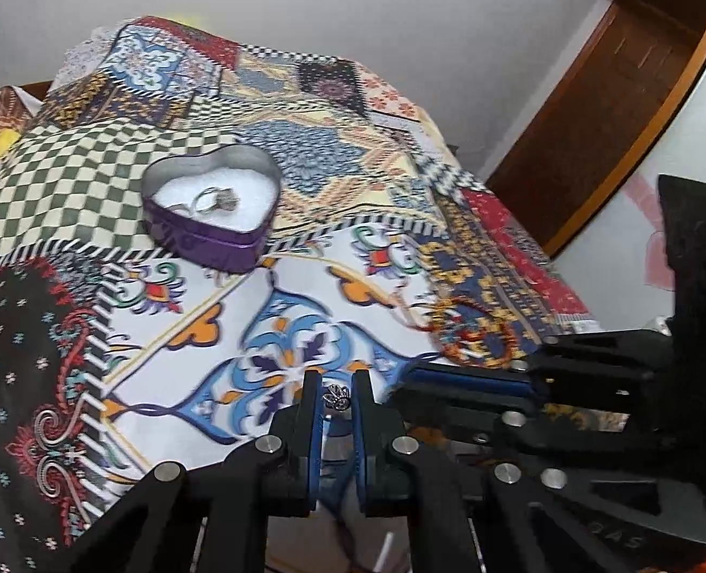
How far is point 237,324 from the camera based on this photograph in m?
0.172

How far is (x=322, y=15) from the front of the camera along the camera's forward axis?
1045 mm

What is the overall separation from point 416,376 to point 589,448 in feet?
0.236

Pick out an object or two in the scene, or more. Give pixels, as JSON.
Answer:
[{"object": "small silver filigree ring", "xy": [337, 396]}]

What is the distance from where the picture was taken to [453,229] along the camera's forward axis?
301 mm

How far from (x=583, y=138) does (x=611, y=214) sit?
82.2 centimetres

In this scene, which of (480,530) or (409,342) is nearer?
(480,530)

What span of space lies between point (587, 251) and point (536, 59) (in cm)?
135.1

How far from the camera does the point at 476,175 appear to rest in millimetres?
2225

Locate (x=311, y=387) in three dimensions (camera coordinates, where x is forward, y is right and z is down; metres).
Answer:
(0.107, -0.014, 0.034)

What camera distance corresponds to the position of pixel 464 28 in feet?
4.044

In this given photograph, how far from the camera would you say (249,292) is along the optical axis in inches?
7.45

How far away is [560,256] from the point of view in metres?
1.174

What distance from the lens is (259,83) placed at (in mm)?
544

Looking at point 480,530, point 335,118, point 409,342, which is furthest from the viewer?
point 335,118

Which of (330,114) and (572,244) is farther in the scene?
(572,244)

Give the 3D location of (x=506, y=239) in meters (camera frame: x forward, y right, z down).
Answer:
(0.355, 0.179, -0.056)

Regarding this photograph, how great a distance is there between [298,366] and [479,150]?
2.304 metres
